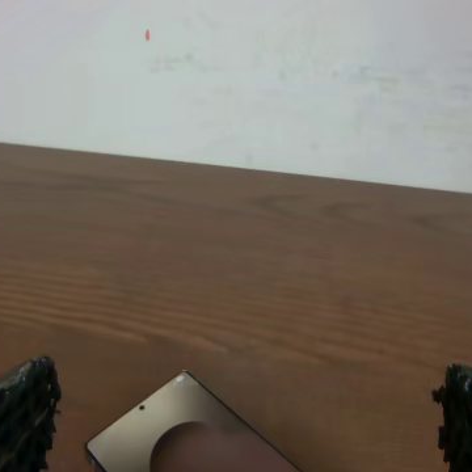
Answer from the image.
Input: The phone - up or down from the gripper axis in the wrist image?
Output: Down.
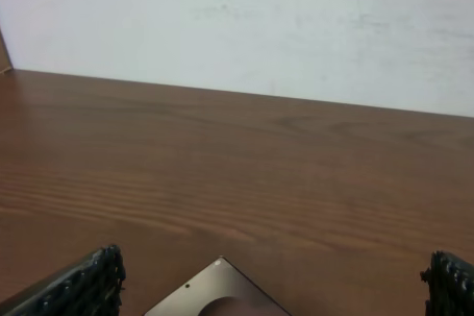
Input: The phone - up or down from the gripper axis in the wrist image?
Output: Down.
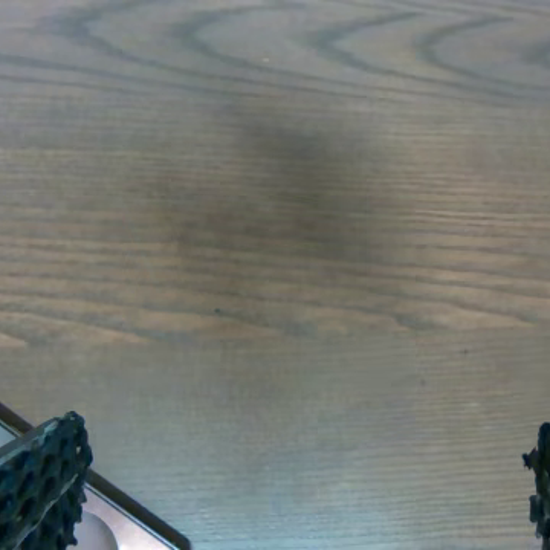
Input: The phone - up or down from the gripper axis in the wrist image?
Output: Down.
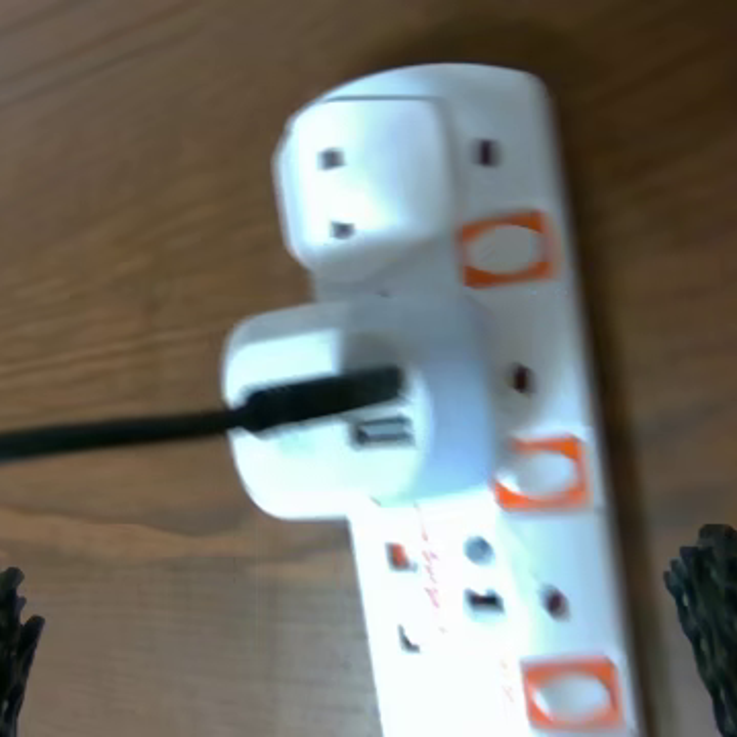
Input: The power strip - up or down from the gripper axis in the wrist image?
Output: Up.
